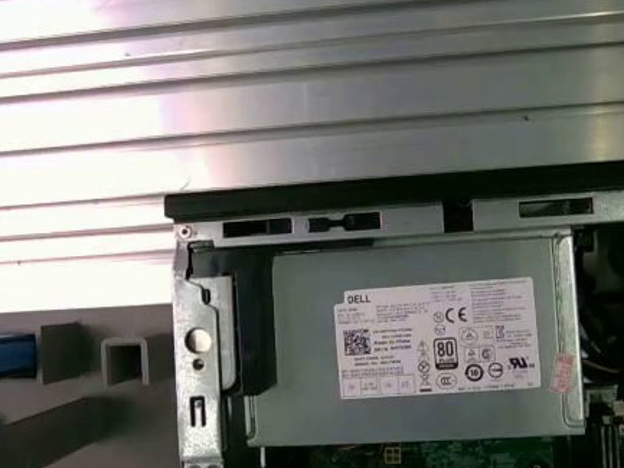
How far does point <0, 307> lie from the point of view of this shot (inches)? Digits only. 16.3
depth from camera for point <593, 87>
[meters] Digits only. 0.370
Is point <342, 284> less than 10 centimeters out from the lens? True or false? False.
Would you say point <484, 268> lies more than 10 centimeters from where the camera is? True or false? True.
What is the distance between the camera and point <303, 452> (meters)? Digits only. 0.355
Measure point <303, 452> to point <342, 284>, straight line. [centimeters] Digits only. 17.9
